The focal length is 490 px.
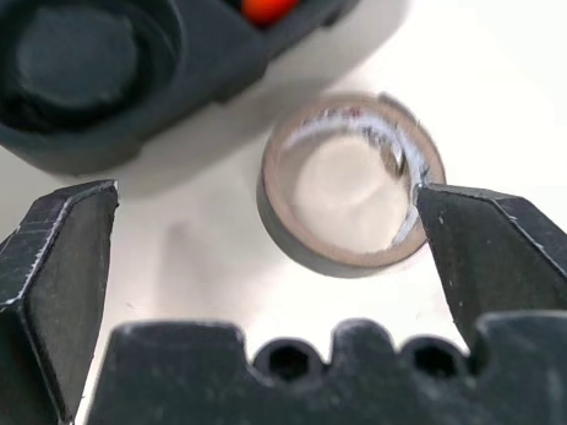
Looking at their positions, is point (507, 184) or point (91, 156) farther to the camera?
point (507, 184)

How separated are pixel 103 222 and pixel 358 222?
0.072 m

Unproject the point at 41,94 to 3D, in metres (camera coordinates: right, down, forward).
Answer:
(-0.065, -0.032, 0.124)

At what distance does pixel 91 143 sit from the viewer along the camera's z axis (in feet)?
0.373

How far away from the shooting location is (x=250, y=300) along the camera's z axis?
5.23 inches

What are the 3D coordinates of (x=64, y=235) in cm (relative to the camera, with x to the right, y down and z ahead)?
(-3.2, 0.3, 6.9)

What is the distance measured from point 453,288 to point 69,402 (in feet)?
0.230

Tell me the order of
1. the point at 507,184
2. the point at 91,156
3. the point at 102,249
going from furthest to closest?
the point at 507,184 → the point at 91,156 → the point at 102,249

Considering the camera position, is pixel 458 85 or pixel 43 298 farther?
pixel 458 85

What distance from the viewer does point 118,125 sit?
11.6 cm

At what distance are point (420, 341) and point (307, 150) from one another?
0.091m

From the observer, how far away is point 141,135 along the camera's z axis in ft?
0.395

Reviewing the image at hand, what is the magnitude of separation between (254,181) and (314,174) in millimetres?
17

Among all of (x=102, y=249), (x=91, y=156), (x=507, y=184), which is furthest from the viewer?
(x=507, y=184)

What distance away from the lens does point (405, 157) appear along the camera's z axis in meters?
0.145

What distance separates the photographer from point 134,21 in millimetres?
132

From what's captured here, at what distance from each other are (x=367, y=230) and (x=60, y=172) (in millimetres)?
87

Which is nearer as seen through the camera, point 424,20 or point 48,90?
point 48,90

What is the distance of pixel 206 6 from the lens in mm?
134

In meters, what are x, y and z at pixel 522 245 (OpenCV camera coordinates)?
(0.035, 0.005, 0.075)

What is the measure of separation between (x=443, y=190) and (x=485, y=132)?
2.66 inches

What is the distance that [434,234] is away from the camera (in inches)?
4.05

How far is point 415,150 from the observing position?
146 millimetres
